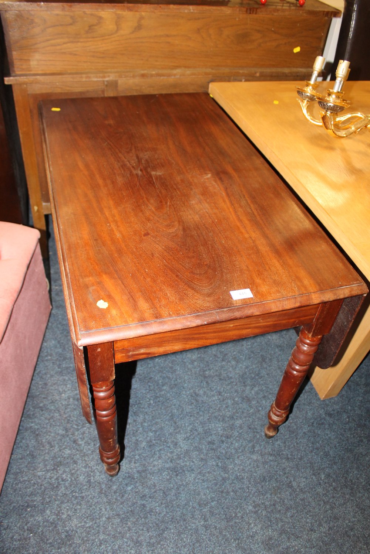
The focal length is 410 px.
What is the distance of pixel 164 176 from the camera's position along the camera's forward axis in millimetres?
1121

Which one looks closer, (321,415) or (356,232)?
(356,232)

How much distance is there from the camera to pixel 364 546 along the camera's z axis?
108 centimetres

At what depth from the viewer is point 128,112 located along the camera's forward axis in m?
1.40

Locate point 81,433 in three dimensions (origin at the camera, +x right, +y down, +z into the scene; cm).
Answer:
(-32, 48, 125)

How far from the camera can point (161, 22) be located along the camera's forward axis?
1.42m

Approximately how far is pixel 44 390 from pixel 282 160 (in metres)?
1.04

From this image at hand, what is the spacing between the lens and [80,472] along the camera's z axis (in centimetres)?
116

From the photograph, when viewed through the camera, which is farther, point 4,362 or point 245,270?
point 4,362

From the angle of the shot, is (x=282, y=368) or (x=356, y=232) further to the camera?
(x=282, y=368)

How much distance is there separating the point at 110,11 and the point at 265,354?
130cm

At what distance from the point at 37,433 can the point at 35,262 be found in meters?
0.53

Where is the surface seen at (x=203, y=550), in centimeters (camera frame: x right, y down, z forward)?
(5, 70, 104)

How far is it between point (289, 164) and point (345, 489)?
0.95m

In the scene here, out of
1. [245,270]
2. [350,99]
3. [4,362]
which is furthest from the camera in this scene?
[350,99]

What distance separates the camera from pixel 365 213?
0.99m

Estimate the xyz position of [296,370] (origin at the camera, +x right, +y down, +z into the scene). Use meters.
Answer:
(0.28, 0.24, 1.02)

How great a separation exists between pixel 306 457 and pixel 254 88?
1316 millimetres

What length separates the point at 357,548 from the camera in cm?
107

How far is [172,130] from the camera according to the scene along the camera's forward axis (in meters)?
1.32

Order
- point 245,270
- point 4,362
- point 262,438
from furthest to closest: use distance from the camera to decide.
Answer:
point 262,438, point 4,362, point 245,270

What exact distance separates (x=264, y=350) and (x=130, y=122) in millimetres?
938

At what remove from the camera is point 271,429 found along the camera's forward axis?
124 cm
